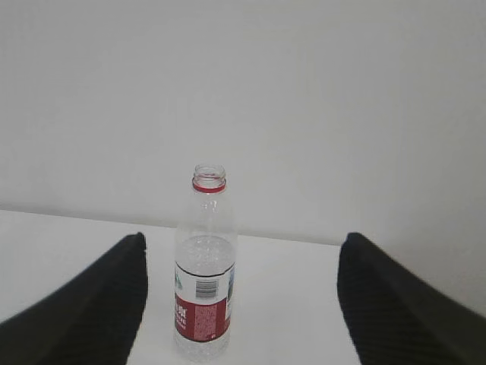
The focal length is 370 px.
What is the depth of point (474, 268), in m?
0.62
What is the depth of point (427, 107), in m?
0.52
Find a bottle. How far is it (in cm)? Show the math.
Position in the image: (206, 236)
Opposite edges: (175, 262), (234, 263)
Apparent size = √((234 − 175)² + (263 − 262)²) = 59 px
Actual size ≈ 5.7 cm
Distance from the camera = focal length × actual size ÷ apparent size = 370 × 5.7 ÷ 59 = 35.7 cm
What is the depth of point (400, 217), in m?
0.60
